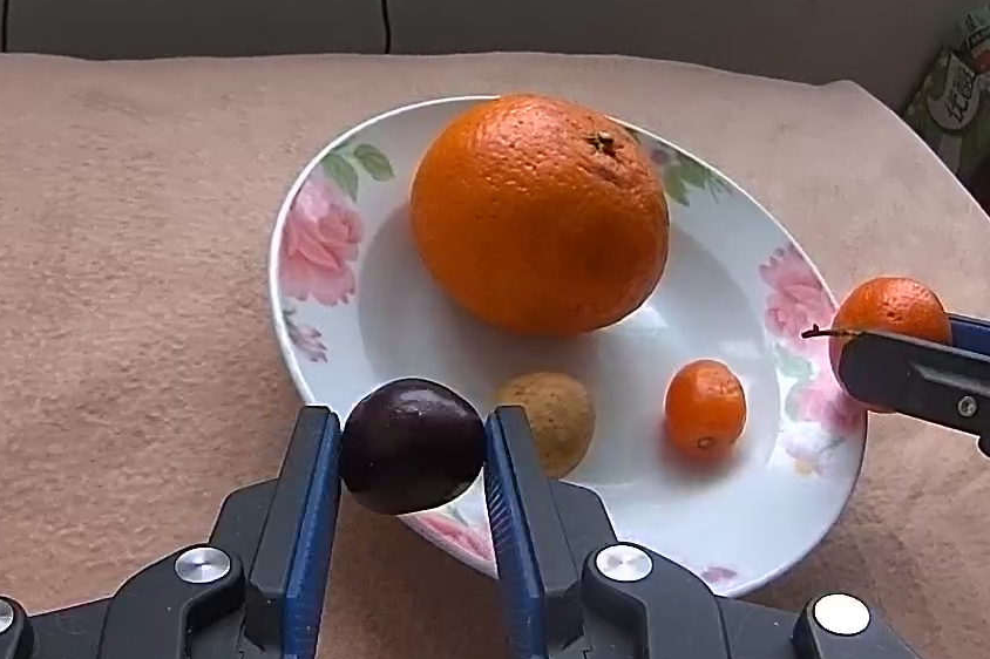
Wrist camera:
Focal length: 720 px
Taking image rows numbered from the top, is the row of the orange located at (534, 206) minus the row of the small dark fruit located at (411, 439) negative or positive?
negative
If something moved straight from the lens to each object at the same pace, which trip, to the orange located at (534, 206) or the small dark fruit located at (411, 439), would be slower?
the orange
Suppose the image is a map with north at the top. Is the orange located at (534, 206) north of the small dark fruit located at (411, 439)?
yes
